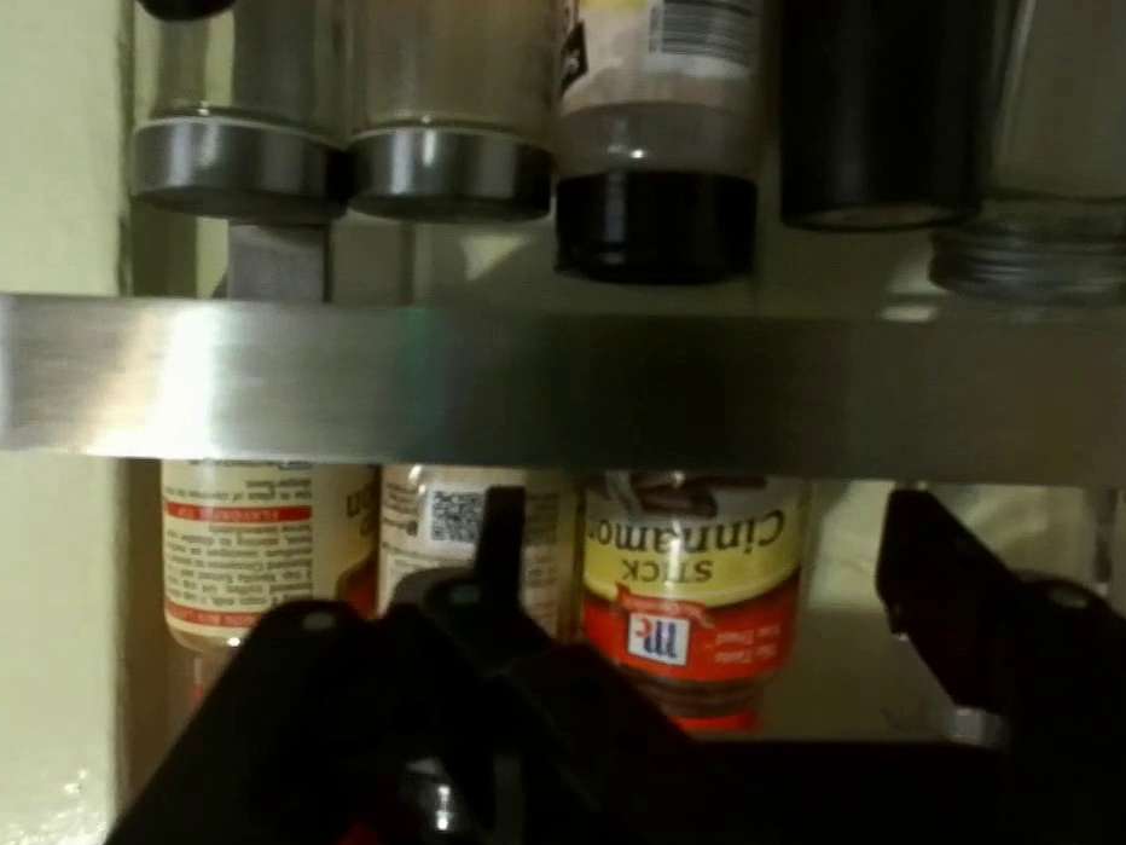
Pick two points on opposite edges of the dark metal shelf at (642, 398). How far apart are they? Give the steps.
Physical size ≈ 2.2 cm
Opposite edges: (640, 465), (645, 317)
Apparent size = sqrt((645 - 640)^2 + (465 - 317)^2) = 148 px
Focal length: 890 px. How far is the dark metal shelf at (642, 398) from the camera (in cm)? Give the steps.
Depth = focal length * physical size / apparent size = 890 * 2.2 / 148 = 13.2 cm
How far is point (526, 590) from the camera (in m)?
0.17
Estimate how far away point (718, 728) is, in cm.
17.3
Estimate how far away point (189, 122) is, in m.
0.17
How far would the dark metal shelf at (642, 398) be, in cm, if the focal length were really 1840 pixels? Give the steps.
Depth = focal length * physical size / apparent size = 1840 * 2.2 / 148 = 27.4 cm
